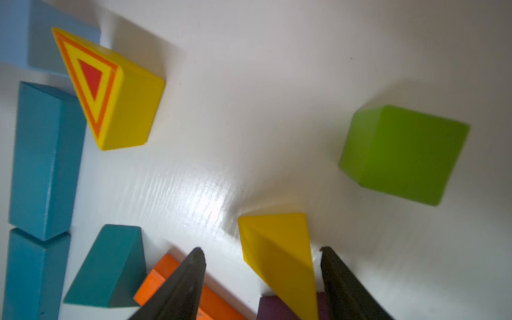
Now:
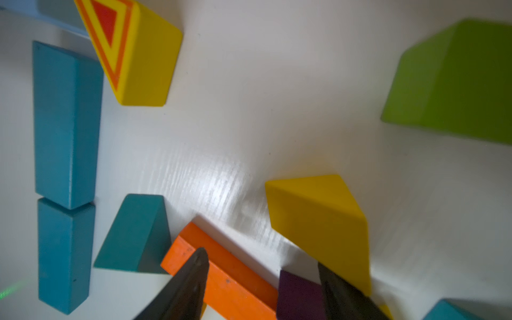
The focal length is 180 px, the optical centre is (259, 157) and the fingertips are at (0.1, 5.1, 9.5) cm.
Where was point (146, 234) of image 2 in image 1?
[119, 268]
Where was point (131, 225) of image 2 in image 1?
[106, 257]
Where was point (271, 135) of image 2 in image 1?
[243, 174]
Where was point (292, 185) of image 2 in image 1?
[261, 222]
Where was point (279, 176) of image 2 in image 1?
[252, 211]
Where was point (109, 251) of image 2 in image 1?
[81, 285]
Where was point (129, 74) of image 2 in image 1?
[110, 125]
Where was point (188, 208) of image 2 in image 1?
[164, 240]
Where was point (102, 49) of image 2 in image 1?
[86, 102]
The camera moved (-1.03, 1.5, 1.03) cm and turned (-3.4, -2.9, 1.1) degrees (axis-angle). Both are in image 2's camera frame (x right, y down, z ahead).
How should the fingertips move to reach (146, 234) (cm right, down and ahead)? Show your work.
In image 1: (119, 268)
Lens distortion: small, but non-square pixels can throw off triangulation
Estimated depth ≈ 10.7 cm
Right of the camera ≈ -6.8 cm
Down from the camera ≈ 4.3 cm
From the fingertips = (right, down, depth) − fingertips = (-6.8, 4.3, 10.7) − (0.1, 5.1, 9.5) = (-6.9, -0.8, 1.2) cm
Would closing now pinch that exact spot? no
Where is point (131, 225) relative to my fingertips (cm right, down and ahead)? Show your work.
In image 1: (106, 257)
Lens distortion: small, but non-square pixels can throw off triangulation
Estimated depth ≈ 11.2 cm
Right of the camera ≈ -8.0 cm
Down from the camera ≈ 4.0 cm
From the fingertips = (right, down, depth) − fingertips = (-8.0, 4.0, 11.2) − (0.1, 5.1, 9.5) = (-8.1, -1.1, 1.7) cm
Would closing now pinch that exact spot? no
